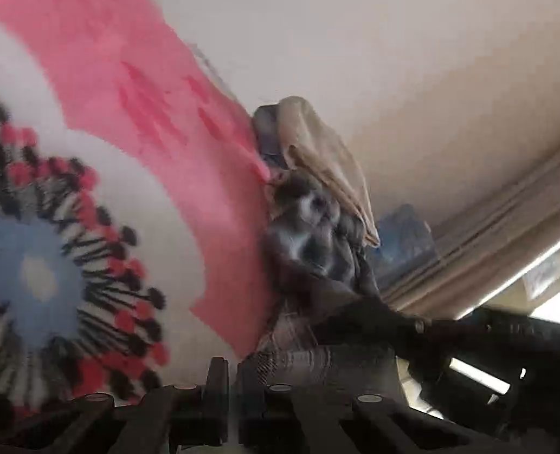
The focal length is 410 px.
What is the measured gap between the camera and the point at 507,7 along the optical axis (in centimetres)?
129.7

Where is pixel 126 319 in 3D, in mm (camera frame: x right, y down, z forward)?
(-60, 36, 147)

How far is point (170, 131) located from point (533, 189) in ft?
5.800

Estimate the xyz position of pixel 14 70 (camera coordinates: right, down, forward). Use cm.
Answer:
(-12.1, -7.9, 15.1)

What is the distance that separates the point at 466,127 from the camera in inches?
61.11

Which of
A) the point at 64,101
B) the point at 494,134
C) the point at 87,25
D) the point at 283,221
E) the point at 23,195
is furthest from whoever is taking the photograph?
the point at 494,134

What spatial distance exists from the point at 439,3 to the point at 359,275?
1.320m

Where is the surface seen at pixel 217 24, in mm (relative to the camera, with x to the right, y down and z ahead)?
(-197, -709, 1266)

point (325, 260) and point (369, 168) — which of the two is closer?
point (325, 260)

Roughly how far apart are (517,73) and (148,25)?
161.7 centimetres

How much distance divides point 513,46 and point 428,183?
746 mm

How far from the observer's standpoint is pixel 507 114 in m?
1.531

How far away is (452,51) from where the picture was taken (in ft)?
4.536

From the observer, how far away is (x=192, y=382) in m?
0.160

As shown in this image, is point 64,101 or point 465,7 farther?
point 465,7

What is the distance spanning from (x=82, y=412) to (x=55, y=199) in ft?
0.307

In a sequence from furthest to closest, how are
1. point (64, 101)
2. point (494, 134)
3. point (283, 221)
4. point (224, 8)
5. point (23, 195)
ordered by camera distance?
point (494, 134), point (224, 8), point (283, 221), point (64, 101), point (23, 195)

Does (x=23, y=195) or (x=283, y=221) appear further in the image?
(x=283, y=221)

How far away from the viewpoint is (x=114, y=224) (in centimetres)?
17.2

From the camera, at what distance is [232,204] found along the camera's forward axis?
341 millimetres

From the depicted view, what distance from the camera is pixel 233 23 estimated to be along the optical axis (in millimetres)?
1272

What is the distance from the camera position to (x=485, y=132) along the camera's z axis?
1.568 metres

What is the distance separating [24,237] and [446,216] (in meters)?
1.865
